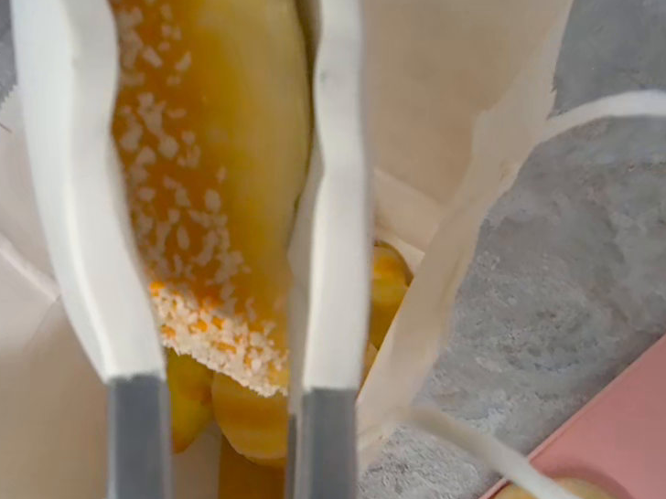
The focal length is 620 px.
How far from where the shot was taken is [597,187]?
471 mm

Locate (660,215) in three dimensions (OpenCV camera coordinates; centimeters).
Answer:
(21.2, -1.5, 46.4)

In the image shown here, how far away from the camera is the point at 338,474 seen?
68 millimetres

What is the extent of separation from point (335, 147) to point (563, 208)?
40.6 cm

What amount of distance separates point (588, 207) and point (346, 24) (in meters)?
0.402

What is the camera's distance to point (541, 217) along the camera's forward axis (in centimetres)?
46.2

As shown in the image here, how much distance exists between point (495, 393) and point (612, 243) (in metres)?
0.126

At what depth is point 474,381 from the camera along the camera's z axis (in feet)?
1.361

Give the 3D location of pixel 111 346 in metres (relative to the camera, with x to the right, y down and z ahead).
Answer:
(-0.026, 0.011, 0.067)

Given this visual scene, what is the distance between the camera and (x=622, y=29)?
521 mm

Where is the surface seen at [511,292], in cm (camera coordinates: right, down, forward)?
(11.5, 3.2, 44.0)

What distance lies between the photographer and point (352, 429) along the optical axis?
71mm

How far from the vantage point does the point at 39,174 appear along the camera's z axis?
80 millimetres

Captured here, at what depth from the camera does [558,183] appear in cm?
47.2

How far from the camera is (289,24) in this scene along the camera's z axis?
101mm
